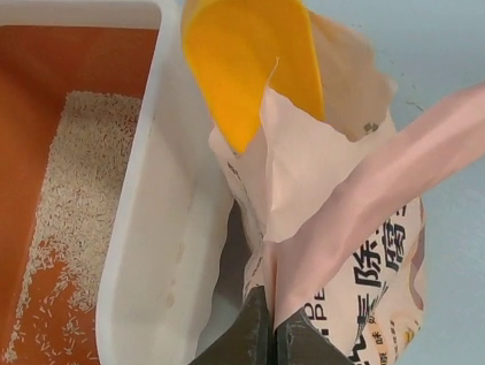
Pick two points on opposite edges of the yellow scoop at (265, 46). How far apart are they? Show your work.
Physical size ≈ 5.9 cm
Endpoints: (188, 60), (311, 38)
Apparent size = √((311 - 188)² + (60 - 38)²) = 125 px
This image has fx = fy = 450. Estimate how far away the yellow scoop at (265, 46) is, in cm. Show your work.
Distance = focal length × physical size / apparent size = 450 × 5.9 / 125 = 21.2 cm
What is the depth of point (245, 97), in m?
0.227
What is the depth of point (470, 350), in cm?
37.4
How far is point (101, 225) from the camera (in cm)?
46.5
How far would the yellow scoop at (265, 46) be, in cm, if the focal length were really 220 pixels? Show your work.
Distance = focal length × physical size / apparent size = 220 × 5.9 / 125 = 10.4 cm
